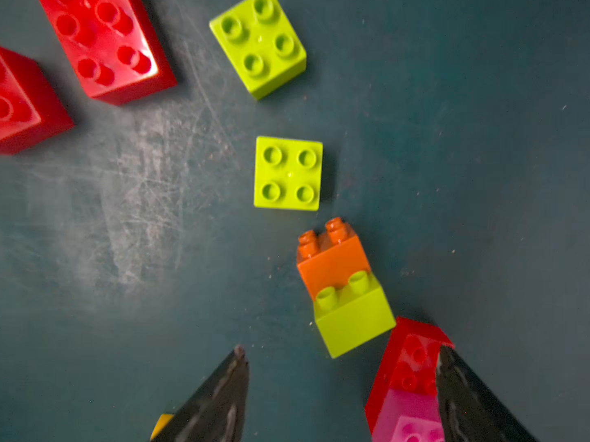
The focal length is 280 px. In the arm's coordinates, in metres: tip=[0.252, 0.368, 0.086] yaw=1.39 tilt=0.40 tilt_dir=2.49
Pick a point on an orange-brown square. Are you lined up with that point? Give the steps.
Orange-brown square: at (332, 260)
Where the gripper would land: (322, 324)
Error right in the image ≈ 0.006 m
Error up in the image ≈ 0.023 m
Image right, in the arm's axes = (cos(yaw), sin(yaw)) = (cos(1.39), sin(1.39)) = (0.180, 0.984)
Image up, in the arm's axes = (-sin(yaw), cos(yaw)) = (-0.984, 0.180)
Move = error right × image right + error up × image up = 0.006 × (0.180, 0.984) + 0.023 × (-0.984, 0.180) = (-0.022, 0.010) m
New position = tip + move = (0.252, 0.368) + (-0.022, 0.010) = (0.230, 0.378) m
Distance to move = √((-0.022)² + 0.010²) = 0.024 m
Lined up (within 0.02 m)? 0.024 ≥ 0.02, so no
